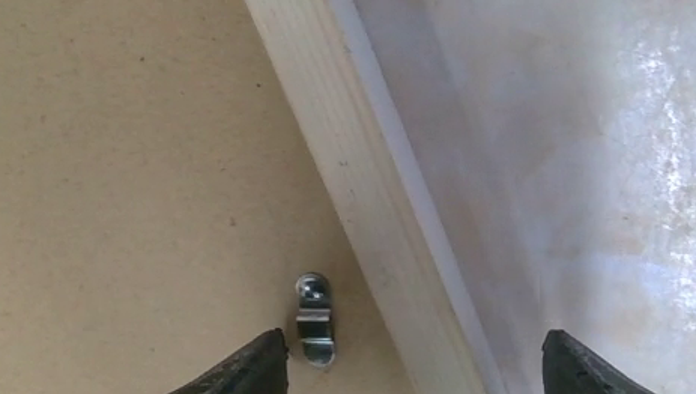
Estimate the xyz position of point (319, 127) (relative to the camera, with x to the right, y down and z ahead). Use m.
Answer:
(-0.006, -0.015, 0.151)

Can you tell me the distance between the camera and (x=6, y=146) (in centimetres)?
17.1

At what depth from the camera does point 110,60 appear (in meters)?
0.159

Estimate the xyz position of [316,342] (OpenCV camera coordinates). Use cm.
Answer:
(-0.8, 3.7, 16.4)

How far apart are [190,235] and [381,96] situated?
0.060 metres

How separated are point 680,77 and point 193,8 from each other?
106mm

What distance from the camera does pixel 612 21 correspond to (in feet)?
0.428

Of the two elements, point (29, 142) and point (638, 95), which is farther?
point (29, 142)

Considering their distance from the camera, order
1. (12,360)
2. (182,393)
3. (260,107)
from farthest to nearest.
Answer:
(12,360)
(260,107)
(182,393)

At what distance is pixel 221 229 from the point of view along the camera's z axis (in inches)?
6.48

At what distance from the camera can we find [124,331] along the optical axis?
0.178 metres

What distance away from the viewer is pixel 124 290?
0.574 ft

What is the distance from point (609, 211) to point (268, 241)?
0.081 meters

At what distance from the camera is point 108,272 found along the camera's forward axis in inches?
6.87

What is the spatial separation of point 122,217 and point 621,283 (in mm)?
122

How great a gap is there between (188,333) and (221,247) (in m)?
0.027

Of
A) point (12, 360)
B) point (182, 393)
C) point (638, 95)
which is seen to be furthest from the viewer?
point (12, 360)

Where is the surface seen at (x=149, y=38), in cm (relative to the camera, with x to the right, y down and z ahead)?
(-4.4, -3.5, 15.6)

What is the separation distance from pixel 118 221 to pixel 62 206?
15mm

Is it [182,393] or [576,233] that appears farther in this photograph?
[576,233]

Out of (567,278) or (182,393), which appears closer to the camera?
(182,393)

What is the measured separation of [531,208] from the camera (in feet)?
0.472

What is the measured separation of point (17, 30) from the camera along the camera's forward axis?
0.162m
